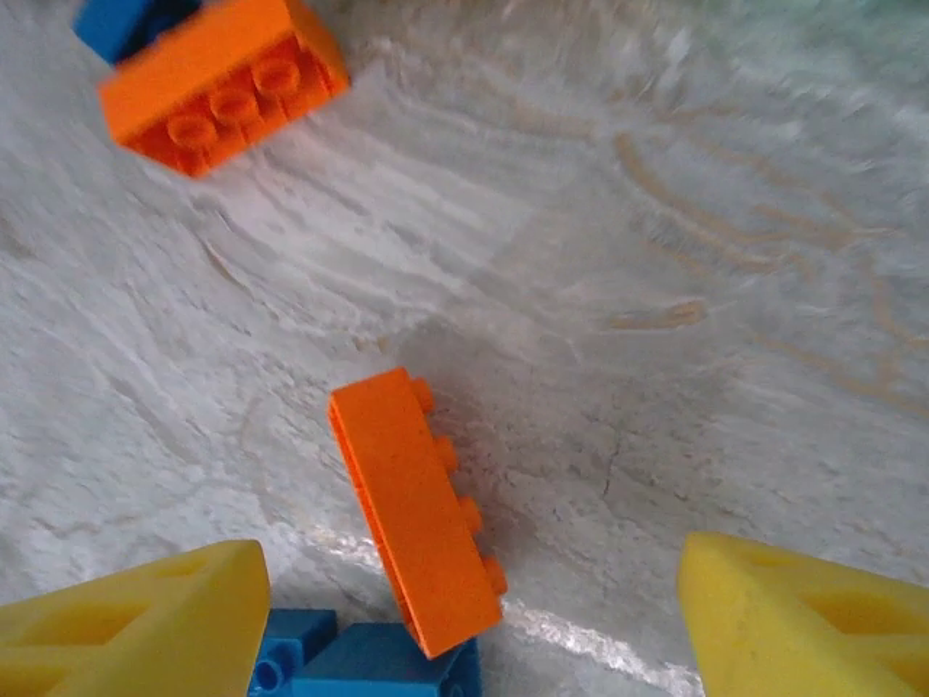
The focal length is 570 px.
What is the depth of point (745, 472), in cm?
14.0
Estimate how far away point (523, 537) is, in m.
0.155
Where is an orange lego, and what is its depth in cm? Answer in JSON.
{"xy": [446, 588], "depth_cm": 13.0}
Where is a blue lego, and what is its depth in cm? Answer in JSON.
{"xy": [118, 28], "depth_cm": 16.1}
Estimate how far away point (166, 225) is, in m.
0.192
